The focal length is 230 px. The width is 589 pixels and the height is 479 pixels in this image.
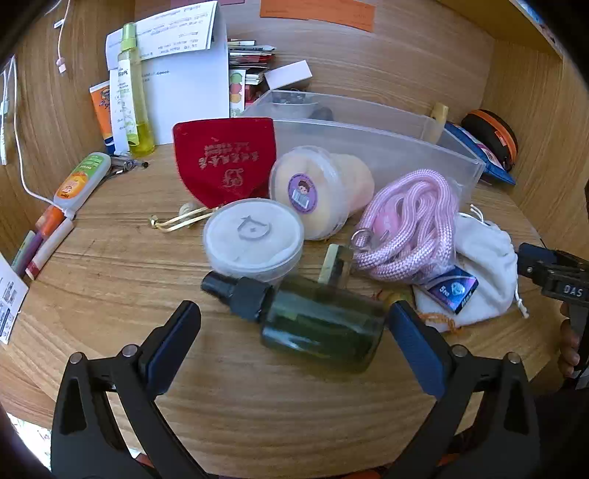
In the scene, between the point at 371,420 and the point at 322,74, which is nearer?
the point at 371,420

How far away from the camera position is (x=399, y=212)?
0.174 metres

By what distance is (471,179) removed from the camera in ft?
0.614

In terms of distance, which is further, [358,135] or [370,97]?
[370,97]

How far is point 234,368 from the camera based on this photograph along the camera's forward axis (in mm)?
106

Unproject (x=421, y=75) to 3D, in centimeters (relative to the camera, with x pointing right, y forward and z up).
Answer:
(26.4, 32.3, 33.8)

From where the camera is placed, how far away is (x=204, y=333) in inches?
4.64

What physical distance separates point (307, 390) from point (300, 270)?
0.264ft

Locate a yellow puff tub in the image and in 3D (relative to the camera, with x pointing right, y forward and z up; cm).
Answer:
[317, 188], at (1.5, 14.3, 3.2)

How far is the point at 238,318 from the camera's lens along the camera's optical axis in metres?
0.128

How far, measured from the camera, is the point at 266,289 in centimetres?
10.7

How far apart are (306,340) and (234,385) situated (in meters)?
0.051

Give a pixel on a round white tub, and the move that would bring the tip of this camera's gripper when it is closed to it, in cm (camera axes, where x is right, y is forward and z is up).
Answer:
(254, 236), offset (-2.4, 0.5, 3.6)

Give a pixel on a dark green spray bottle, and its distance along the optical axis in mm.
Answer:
[313,317], 93 mm

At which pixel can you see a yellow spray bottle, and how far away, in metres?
(131, 92), 0.198 metres

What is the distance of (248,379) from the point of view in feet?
0.335

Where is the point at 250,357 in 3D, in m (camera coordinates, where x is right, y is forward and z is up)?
(-0.024, 0.111, -0.066)

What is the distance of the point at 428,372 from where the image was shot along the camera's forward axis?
61 mm

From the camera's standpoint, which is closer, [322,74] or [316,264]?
[316,264]

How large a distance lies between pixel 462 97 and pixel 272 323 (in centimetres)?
59.2

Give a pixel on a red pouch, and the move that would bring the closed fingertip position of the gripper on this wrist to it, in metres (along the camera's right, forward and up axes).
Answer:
(225, 158), offset (-0.047, 0.013, 0.089)

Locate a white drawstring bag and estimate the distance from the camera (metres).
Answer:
(486, 265), 0.107 metres

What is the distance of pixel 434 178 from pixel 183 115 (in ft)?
1.102
